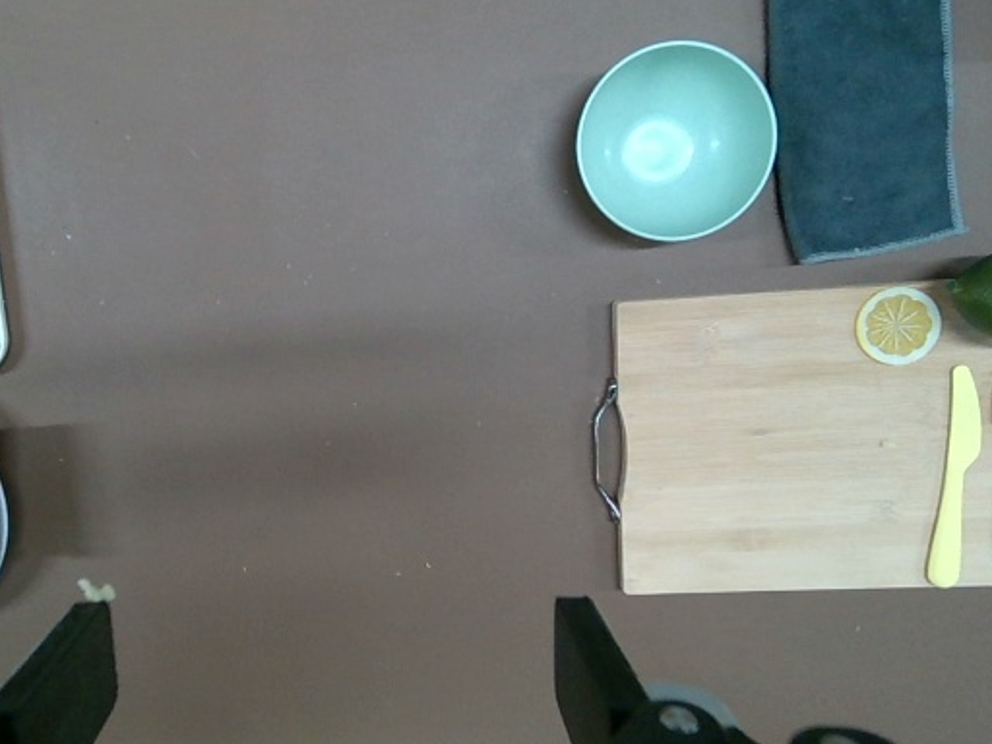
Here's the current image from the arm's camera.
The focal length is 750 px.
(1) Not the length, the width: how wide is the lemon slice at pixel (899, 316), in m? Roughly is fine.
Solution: 0.06 m
